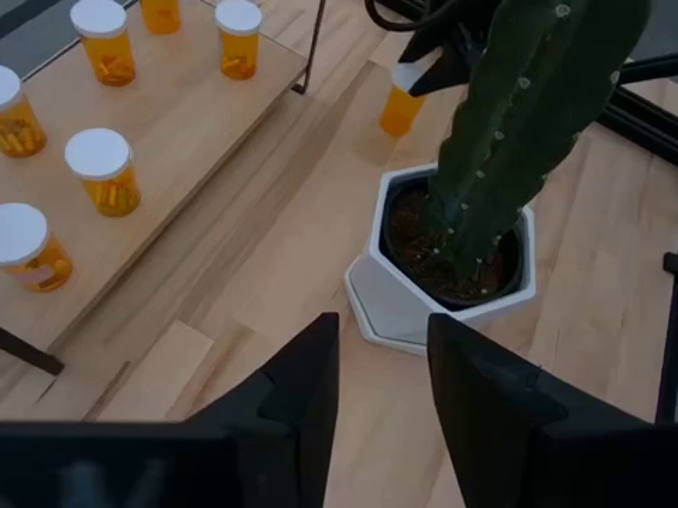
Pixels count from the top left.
[request] What's the depth to pixel (260, 177)? Roughly is fine. Tell me briefly.
[reply] That's 498 millimeters.
[request] distance from camera to pixel (358, 442)? Roughly is fine. Tell me briefly.
[reply] Estimated at 399 millimeters.
[request] Nearer to camera: pixel (298, 40), or pixel (61, 229)? Tell me briefly.
[reply] Pixel (61, 229) is the nearer one.
[request] Calculate the distance from pixel (667, 309) to pixel (206, 140). Roughly is fine. Tell me briefly.
[reply] It comes to 561 millimeters.
